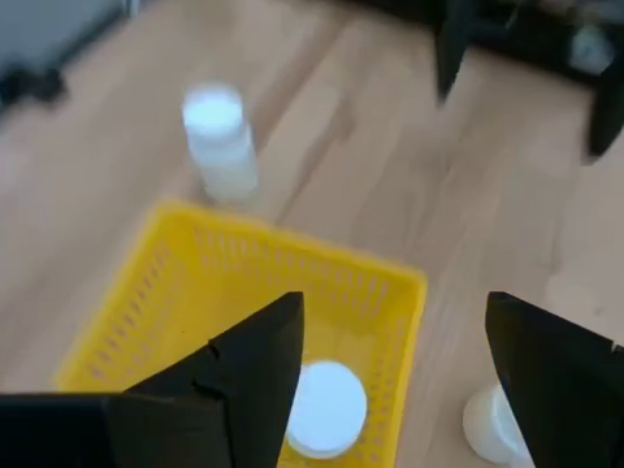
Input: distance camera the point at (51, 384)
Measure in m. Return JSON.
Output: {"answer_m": 0.252}
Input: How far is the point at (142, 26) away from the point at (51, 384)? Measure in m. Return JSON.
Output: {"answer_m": 0.320}
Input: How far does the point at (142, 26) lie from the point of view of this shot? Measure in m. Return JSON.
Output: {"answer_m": 0.408}
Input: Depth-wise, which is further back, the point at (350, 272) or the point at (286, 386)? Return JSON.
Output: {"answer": "point at (350, 272)"}
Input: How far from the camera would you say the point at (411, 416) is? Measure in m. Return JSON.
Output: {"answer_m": 0.241}
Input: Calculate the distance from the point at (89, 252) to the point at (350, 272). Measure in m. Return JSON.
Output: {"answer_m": 0.177}
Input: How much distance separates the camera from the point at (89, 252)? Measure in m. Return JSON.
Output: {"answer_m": 0.293}
